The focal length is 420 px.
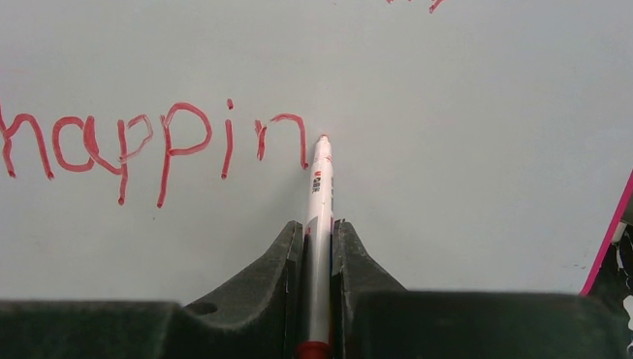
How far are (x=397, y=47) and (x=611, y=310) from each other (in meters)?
0.29

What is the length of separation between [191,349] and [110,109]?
17.8 cm

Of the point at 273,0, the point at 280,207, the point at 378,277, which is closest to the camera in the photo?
the point at 378,277

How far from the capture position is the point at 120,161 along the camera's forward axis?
0.21 metres

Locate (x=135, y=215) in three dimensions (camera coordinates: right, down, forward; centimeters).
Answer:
(-9.2, 1.9, 21.9)

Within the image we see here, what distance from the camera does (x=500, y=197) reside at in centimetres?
23.7

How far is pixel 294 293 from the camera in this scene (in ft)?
0.35

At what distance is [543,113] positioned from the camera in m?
0.22

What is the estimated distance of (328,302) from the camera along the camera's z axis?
0.379ft

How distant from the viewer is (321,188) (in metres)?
0.17

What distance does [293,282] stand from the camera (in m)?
0.10

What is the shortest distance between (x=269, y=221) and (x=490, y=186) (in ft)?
0.41

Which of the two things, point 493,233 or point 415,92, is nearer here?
point 415,92

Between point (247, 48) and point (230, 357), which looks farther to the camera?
point (247, 48)

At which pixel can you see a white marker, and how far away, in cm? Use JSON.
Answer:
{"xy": [318, 207], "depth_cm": 16.2}

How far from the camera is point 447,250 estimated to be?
24.9 cm

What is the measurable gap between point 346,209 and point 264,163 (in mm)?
51

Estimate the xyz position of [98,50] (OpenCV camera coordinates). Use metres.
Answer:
(-0.094, -0.055, 0.186)
